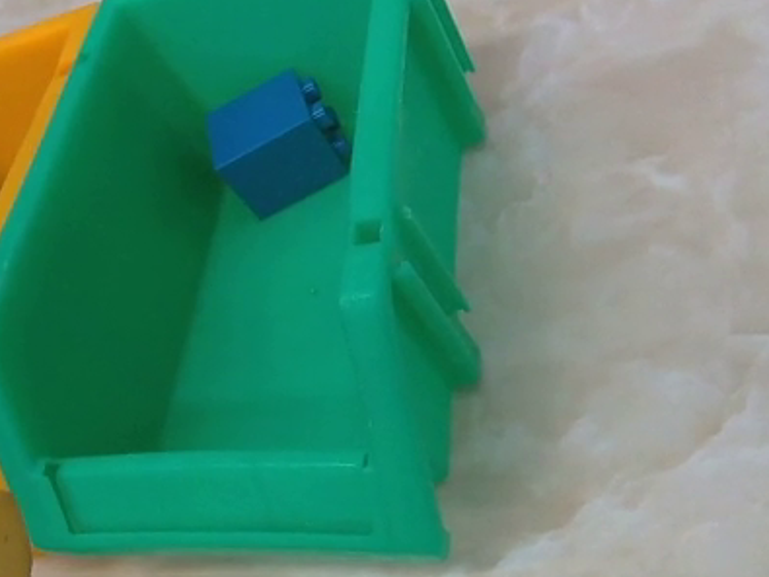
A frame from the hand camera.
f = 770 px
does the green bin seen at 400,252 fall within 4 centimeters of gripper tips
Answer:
Nope
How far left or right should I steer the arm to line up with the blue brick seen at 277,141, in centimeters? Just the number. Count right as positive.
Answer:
-4.2
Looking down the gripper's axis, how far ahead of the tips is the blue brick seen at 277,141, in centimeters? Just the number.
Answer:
18.6
